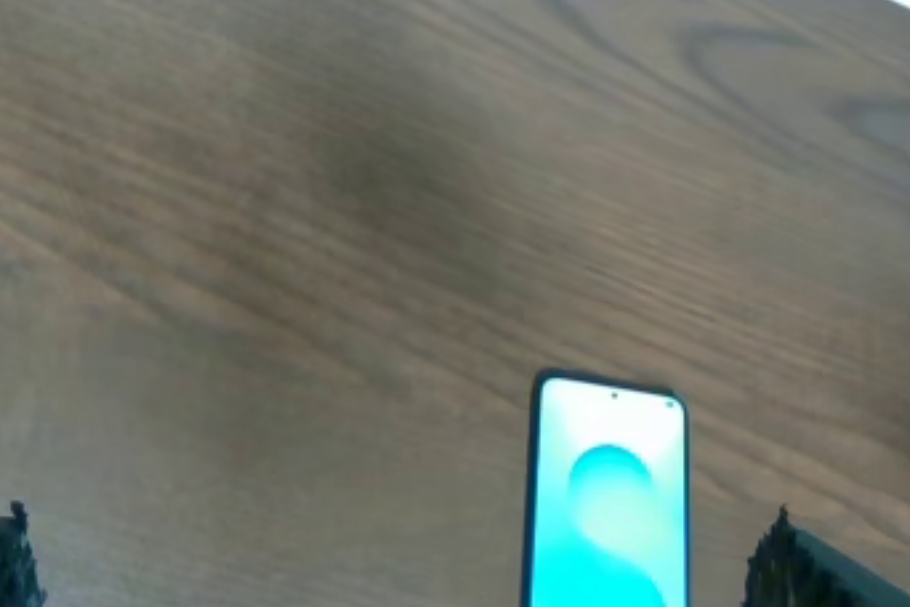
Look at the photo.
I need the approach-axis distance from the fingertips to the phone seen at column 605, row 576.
Approx. 200 millimeters.
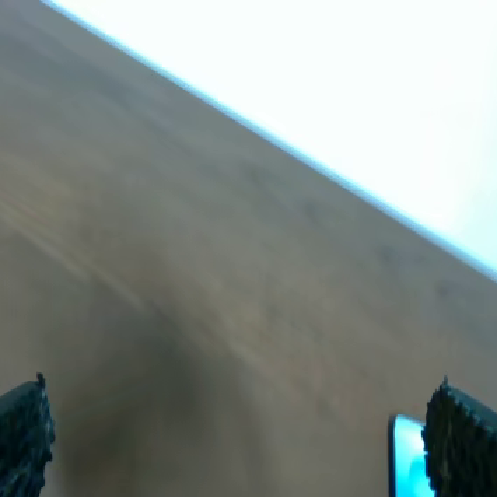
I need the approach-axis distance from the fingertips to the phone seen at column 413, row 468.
Approx. 202 millimeters.
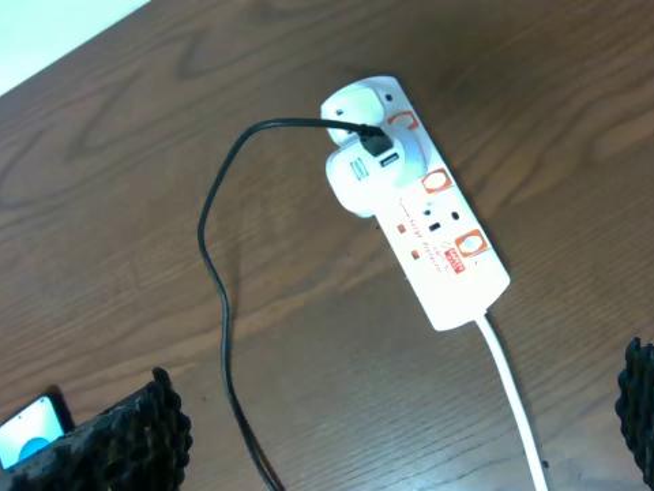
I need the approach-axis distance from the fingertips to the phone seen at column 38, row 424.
Approx. 214 millimeters.
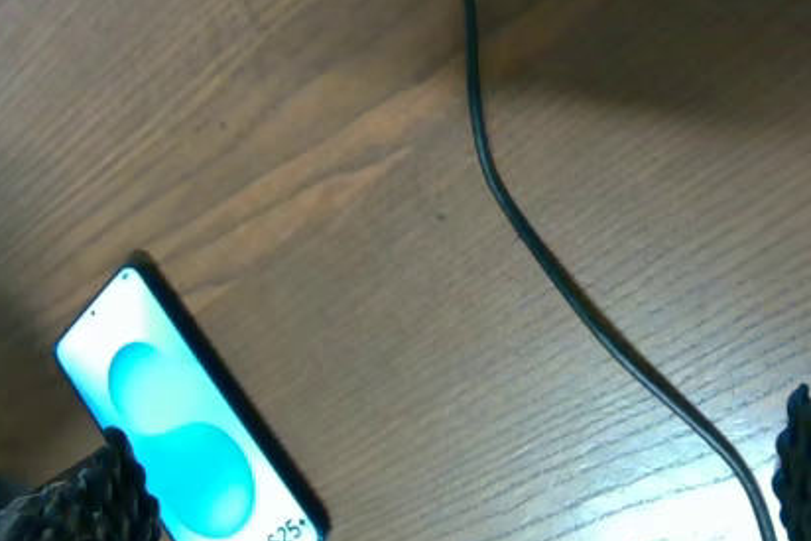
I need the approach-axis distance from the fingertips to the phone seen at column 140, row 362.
Approx. 177 millimeters.
